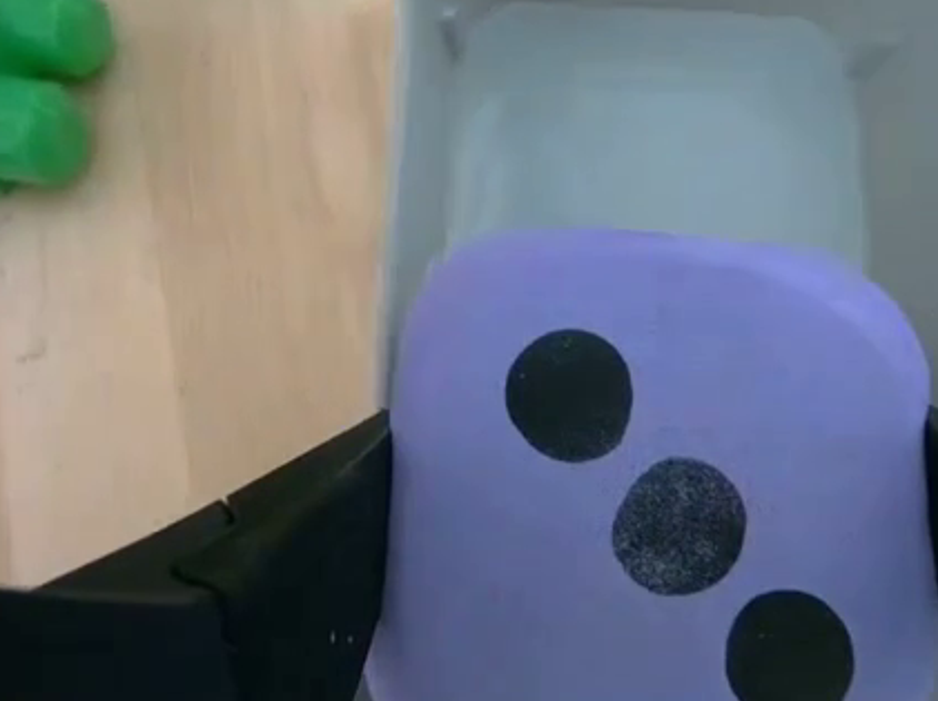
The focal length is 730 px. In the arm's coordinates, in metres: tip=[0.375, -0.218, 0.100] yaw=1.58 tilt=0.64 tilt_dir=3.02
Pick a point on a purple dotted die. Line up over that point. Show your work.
Purple dotted die: at (642, 490)
Going straight down, the gripper lands at: (650, 434)
Gap right in the image ~ -0.003 m
Gap up in the image ~ -0.008 m
Image right, in the arm's axes = (cos(yaw), sin(yaw)) = (cos(1.58), sin(1.58)) = (-0.009, 1.000)
Image up, in the arm's axes = (-sin(yaw), cos(yaw)) = (-1.000, -0.009)
Move = gap right * image right + gap up * image up = -0.003 * (-0.009, 1.000) + (-0.008) * (-1.000, -0.009) = (0.008, -0.003) m
Goal = tip + move = (0.375, -0.218) + (0.008, -0.003) = (0.383, -0.221) m
Length of the move = sqrt(0.008**2 + (-0.003)**2) = 0.009 m
Already lined up (within 0.02 m)? 0.009 < 0.02, so yes
